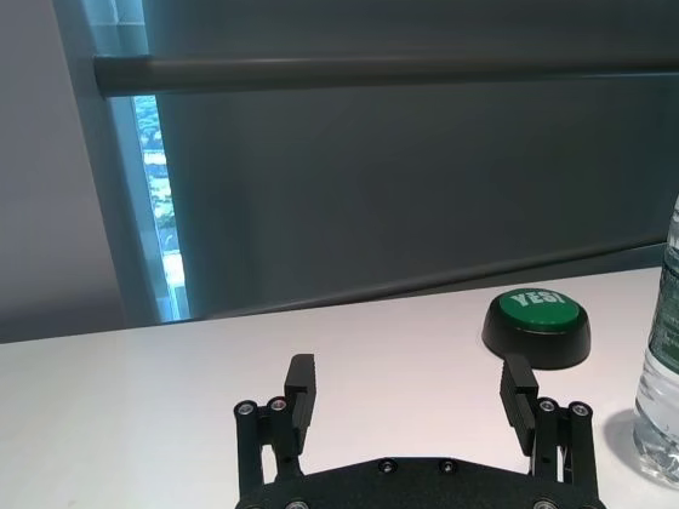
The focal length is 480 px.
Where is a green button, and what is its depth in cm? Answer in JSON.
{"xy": [537, 309], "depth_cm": 37.4}
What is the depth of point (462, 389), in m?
0.341
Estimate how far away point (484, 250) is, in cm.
98.7
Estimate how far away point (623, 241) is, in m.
1.082
